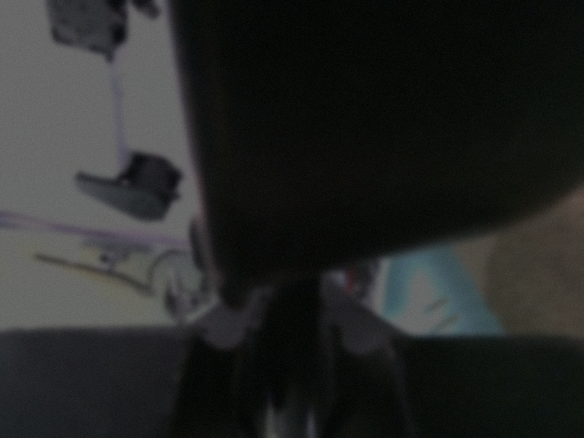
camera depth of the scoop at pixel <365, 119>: 56 millimetres
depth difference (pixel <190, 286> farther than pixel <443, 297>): 889 millimetres
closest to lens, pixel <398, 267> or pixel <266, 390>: pixel <266, 390>
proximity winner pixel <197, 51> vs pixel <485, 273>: pixel <197, 51>
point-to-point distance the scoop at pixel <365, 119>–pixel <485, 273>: 261 millimetres
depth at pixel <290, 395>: 100 millimetres
